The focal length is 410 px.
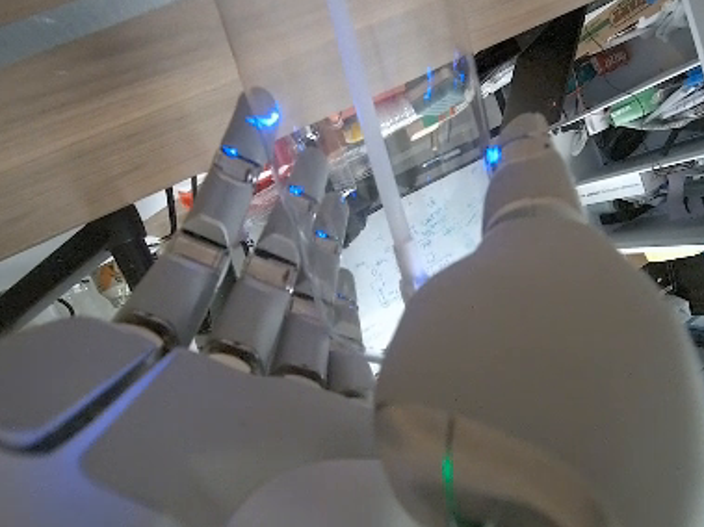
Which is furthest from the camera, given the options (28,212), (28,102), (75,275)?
(75,275)

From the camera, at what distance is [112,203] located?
0.382 meters

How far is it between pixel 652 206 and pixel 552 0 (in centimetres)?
198.8

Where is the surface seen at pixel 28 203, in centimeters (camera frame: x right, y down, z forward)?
(-21.9, -3.7, 29.8)

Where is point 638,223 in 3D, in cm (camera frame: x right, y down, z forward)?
(144.5, -18.5, 198.7)

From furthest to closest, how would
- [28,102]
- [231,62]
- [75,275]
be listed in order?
[75,275] → [231,62] → [28,102]

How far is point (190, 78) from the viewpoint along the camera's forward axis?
235 millimetres

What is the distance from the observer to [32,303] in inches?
18.41

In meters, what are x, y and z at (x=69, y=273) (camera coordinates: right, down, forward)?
(-0.300, 0.011, 0.462)

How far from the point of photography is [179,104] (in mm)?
257

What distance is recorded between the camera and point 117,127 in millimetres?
250

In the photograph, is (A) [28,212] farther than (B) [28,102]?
Yes

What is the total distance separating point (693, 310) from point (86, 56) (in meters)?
2.747

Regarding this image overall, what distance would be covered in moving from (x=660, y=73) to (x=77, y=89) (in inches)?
84.71

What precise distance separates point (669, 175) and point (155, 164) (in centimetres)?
210.7

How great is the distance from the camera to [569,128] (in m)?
2.075

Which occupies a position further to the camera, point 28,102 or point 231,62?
point 231,62

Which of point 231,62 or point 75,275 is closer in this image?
point 231,62

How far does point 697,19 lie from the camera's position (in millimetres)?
1294

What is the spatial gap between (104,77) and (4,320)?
15.73 inches

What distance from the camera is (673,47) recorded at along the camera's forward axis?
160.2 centimetres

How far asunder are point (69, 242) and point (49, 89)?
0.317 metres

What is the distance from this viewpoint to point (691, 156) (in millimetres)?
1570
